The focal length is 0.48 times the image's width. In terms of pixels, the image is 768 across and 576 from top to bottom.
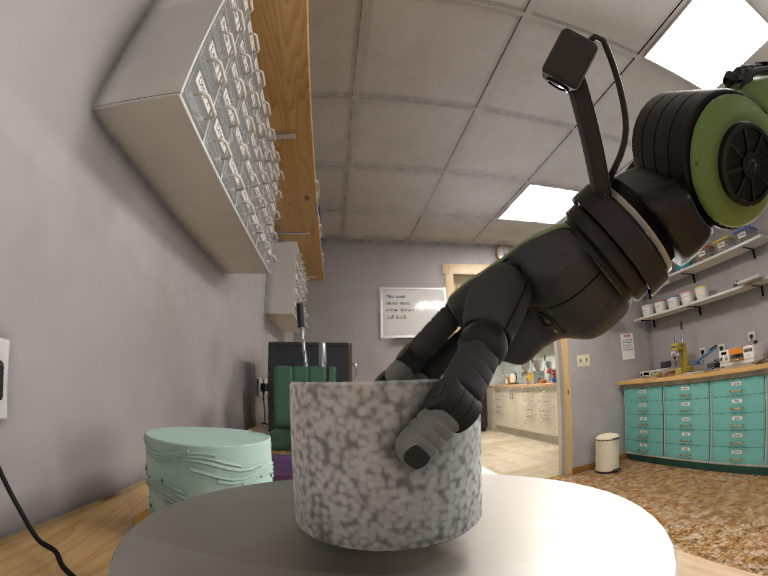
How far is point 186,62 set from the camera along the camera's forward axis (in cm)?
38.6

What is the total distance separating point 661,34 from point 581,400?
3213 millimetres

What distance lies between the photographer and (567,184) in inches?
91.27

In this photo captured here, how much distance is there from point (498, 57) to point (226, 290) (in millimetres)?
1431

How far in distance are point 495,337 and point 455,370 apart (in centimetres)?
2.4

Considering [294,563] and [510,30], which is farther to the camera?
[510,30]

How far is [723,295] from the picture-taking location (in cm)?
228.8

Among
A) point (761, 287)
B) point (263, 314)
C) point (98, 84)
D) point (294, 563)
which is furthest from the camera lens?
point (761, 287)

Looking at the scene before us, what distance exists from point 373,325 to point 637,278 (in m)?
2.991

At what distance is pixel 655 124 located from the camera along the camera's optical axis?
132mm

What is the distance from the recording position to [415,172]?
223.5 centimetres

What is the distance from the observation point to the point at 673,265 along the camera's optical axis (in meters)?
3.110

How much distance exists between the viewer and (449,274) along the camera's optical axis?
3.295m

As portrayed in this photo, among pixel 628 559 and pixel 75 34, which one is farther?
pixel 75 34

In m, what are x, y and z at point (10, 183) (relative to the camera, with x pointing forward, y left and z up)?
(0.228, 0.395, 0.110)

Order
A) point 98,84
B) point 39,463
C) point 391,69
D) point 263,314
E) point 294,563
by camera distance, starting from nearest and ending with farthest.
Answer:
point 294,563 → point 39,463 → point 98,84 → point 391,69 → point 263,314

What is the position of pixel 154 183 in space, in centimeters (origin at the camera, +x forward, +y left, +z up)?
(55.9, 42.1, 19.2)

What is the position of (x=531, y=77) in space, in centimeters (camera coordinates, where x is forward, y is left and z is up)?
(139.7, -68.2, 97.3)

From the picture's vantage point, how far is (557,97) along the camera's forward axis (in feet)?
4.937

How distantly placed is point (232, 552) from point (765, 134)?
1.014ft

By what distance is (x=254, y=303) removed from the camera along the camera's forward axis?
1.530 m

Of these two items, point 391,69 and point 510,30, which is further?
point 391,69

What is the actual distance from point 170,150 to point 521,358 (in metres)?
0.560
